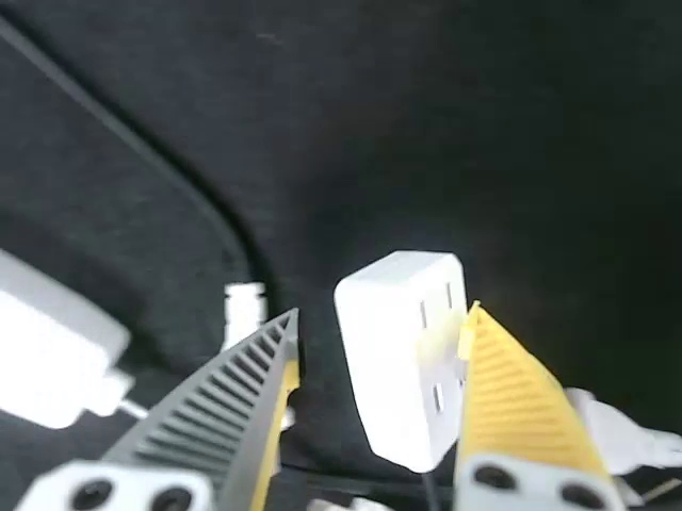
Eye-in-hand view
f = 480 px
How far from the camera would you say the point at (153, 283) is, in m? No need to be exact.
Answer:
about 0.14 meters
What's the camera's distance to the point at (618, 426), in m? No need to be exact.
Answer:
about 0.13 meters
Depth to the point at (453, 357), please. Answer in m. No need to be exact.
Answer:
about 0.12 meters
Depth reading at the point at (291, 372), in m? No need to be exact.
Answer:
about 0.11 meters
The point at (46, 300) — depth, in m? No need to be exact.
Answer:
about 0.13 meters
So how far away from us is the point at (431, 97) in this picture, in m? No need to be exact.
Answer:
about 0.12 meters
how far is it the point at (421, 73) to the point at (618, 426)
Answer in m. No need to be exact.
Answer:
about 0.11 meters
